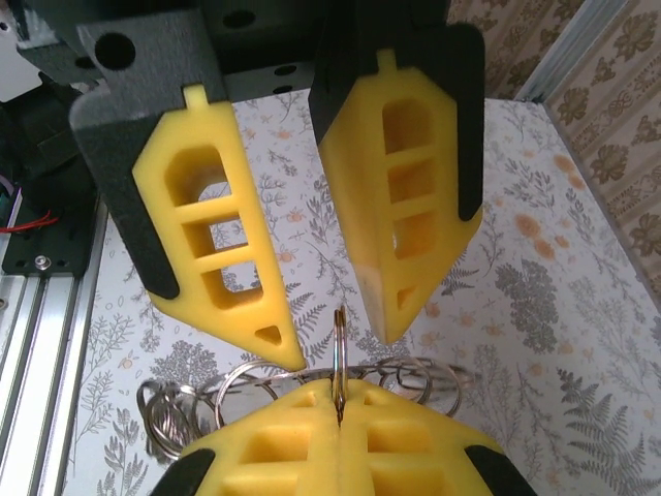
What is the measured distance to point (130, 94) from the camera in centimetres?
6.8

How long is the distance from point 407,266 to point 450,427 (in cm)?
3.6

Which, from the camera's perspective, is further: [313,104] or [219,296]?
[313,104]

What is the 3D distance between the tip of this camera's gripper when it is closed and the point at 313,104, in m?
0.085

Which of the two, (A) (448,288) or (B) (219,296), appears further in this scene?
(A) (448,288)

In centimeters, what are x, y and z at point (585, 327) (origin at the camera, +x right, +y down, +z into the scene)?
(32.1, 10.1, 50.9)

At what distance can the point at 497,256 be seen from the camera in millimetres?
537

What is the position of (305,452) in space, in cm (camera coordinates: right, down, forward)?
(-0.5, 3.7, 7.3)

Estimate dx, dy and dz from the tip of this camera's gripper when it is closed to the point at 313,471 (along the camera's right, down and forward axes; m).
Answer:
(-0.004, -0.003, -0.035)

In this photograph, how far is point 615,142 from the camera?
0.662m

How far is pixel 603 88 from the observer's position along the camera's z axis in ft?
2.233

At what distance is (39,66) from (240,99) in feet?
0.166

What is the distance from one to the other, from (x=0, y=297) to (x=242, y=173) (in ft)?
1.401

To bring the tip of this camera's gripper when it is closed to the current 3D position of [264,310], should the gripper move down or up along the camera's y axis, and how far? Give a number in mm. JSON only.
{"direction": "up", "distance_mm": 22}

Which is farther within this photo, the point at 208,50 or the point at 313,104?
the point at 313,104

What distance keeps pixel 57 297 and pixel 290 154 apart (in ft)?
1.043

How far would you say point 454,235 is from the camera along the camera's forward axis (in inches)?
3.64

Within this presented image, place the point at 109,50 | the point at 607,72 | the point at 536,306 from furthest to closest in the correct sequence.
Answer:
the point at 607,72 > the point at 536,306 > the point at 109,50

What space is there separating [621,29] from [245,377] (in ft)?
2.557

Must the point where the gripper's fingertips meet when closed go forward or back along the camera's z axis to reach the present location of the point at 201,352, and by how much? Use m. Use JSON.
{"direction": "forward", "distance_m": 0.298}

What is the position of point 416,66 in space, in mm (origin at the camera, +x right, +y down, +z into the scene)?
(16, -35, 77)

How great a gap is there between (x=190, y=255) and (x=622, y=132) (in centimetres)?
78.2

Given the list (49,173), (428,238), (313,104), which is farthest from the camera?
(49,173)

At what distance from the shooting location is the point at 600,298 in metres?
0.540

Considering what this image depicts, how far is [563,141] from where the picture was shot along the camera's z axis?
71.3cm

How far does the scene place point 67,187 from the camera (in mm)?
397

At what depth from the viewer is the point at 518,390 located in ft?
1.458
